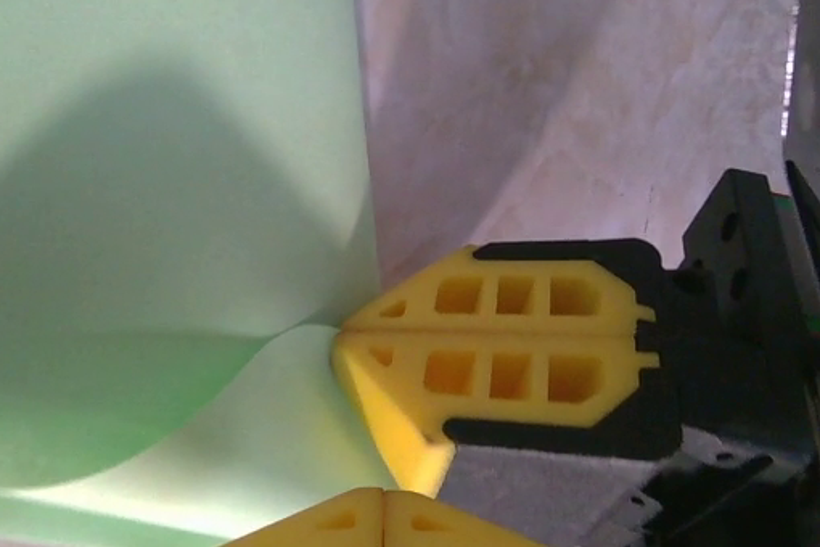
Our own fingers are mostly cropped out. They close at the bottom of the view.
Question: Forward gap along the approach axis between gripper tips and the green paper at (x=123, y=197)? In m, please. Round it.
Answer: Along the tool axis, the green paper at (x=123, y=197) sits beyond the tool tip by 0.03m.

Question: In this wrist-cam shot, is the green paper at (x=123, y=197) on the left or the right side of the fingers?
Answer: With respect to the fingers, the green paper at (x=123, y=197) is located on the left.

